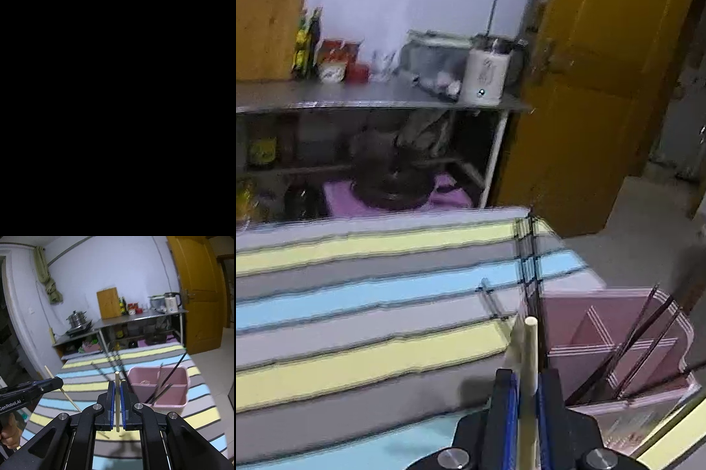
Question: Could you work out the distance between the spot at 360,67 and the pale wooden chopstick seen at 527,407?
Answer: approximately 1493 millimeters

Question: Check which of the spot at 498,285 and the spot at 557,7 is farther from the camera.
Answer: the spot at 557,7

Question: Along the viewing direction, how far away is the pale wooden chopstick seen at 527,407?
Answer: approximately 108 millimeters

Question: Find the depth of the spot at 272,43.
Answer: approximately 1191 millimeters

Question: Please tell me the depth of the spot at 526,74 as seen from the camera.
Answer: approximately 1424 millimeters

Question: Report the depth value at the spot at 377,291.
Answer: approximately 476 millimeters

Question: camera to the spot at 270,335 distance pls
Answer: approximately 385 millimeters

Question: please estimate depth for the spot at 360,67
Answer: approximately 1363 millimeters

